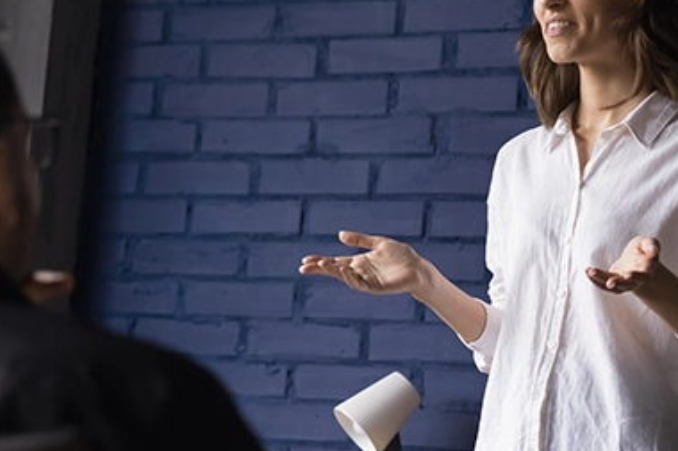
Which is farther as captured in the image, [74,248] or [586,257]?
[74,248]

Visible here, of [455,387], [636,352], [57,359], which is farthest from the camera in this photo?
[455,387]

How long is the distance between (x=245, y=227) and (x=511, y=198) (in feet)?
3.43

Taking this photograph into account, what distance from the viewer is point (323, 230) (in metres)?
3.06

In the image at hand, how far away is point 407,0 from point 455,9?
11 centimetres

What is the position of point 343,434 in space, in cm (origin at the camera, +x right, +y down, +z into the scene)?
(1, 41, 295)

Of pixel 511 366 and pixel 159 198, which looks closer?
pixel 511 366

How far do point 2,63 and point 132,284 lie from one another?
2149 millimetres

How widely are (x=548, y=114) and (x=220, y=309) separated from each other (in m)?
1.12

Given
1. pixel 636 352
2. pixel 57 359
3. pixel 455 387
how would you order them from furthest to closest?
pixel 455 387
pixel 636 352
pixel 57 359

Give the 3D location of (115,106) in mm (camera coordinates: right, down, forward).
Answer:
(-485, -260, 3308)

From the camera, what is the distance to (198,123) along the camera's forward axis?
3223mm

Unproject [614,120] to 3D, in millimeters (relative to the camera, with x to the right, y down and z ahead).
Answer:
(395, -151, 2117)

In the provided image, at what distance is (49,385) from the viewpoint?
0.93 metres

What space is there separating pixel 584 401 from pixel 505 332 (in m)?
0.19

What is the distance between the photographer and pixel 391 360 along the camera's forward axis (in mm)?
2926

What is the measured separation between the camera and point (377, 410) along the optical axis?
2633 mm

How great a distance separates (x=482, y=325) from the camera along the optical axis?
2.26 m

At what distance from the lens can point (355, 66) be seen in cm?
307

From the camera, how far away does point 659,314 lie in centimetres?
183

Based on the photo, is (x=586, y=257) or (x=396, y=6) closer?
(x=586, y=257)

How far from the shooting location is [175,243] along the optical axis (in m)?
3.20

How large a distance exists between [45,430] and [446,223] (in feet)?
6.66
